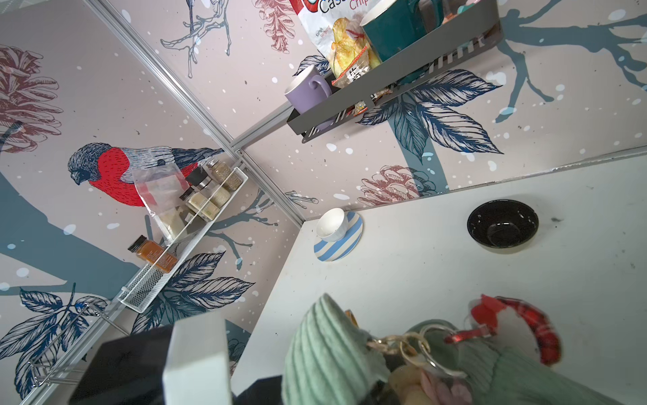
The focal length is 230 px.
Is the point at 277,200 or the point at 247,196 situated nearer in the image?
the point at 247,196

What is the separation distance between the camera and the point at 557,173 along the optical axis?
503mm

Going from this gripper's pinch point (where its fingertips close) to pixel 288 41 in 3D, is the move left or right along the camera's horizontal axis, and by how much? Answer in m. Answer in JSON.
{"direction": "left", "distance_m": 0.090}

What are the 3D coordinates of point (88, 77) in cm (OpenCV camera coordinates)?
(-62.5, -30.0, 59.8)

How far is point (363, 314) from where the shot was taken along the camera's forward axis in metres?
0.56

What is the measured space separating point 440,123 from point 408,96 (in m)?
0.11

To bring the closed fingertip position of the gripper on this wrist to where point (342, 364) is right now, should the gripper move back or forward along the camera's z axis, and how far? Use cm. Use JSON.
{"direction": "back", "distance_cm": 2.4}

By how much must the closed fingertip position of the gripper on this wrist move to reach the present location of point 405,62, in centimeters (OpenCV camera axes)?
(12.6, -25.1, 26.0)

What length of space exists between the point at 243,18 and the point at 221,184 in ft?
1.38

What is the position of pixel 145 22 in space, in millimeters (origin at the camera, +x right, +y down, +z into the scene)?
(-506, -465, 638)

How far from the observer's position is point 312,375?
0.07m

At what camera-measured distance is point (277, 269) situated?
37.15 inches

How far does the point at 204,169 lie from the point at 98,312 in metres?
0.42

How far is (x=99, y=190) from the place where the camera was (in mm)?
585

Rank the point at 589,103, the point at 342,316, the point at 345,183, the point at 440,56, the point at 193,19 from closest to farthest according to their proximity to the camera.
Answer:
the point at 342,316
the point at 440,56
the point at 589,103
the point at 193,19
the point at 345,183

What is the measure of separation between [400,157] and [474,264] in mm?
334

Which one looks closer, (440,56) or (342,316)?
(342,316)

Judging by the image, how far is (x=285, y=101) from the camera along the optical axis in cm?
67.6

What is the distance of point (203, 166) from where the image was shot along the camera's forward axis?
28.26 inches

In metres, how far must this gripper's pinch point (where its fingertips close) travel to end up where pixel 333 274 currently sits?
0.63

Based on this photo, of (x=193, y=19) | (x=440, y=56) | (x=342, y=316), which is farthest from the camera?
(x=193, y=19)

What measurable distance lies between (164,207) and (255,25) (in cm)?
49.5

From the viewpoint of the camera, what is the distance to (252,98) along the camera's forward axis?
2.307 ft

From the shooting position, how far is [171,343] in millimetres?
84

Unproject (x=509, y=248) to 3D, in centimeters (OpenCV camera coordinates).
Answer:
(34.0, 8.4, 41.8)

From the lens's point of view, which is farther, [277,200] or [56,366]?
[277,200]

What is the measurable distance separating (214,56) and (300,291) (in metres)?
0.70
